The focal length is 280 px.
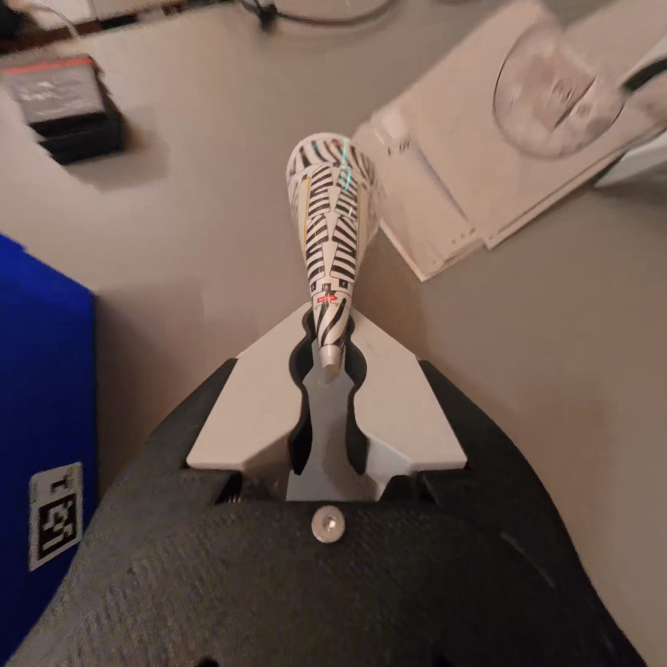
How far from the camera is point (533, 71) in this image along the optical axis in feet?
0.709

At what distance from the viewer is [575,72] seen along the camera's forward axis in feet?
0.660

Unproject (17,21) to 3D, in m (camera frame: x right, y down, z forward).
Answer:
(-0.270, -0.267, 0.239)

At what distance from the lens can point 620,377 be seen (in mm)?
192

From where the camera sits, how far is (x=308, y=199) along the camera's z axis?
12.4 centimetres

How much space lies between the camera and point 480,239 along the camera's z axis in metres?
0.211

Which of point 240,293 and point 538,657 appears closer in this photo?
point 538,657

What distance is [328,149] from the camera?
13.0cm

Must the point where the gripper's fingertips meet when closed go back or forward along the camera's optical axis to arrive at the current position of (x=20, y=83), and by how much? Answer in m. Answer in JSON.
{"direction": "forward", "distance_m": 0.034}

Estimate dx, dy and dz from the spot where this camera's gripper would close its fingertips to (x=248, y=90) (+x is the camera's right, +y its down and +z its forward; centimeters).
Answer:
(-7.1, -18.9, 8.2)

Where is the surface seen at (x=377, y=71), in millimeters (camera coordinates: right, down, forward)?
(38, -227, 243)

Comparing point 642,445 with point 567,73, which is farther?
point 567,73

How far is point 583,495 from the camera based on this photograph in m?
0.175

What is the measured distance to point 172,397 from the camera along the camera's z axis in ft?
0.599

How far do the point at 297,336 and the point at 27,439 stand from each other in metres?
0.139

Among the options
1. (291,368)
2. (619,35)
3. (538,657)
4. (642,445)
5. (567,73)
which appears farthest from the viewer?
(619,35)

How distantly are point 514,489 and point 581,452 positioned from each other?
7.00 inches

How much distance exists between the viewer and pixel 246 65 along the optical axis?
24.1 cm

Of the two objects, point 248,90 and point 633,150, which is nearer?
point 633,150

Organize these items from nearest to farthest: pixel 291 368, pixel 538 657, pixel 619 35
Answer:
pixel 538 657, pixel 291 368, pixel 619 35

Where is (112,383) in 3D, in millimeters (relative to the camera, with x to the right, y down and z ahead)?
(-145, 32, 183)

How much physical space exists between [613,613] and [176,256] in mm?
354

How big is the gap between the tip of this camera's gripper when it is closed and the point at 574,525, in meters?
0.199

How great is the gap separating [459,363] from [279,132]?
0.751ft

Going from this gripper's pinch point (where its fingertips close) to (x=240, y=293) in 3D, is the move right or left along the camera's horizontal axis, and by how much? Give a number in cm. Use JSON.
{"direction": "left", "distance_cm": 6.6}

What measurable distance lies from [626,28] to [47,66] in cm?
47.9

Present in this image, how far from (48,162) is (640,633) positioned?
501mm
